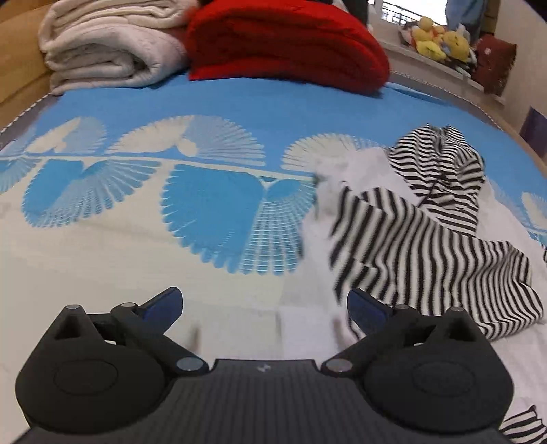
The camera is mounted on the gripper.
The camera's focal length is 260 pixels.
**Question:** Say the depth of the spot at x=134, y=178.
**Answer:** I'd say 32.5cm.

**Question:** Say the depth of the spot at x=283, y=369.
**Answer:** I'd say 5.9cm.

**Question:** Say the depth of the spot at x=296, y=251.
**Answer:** I'd say 26.6cm.

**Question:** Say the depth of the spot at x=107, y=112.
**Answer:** I'd say 47.9cm.

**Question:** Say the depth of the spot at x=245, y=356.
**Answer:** I'd say 19.2cm.

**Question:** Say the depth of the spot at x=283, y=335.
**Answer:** I'd say 20.6cm.

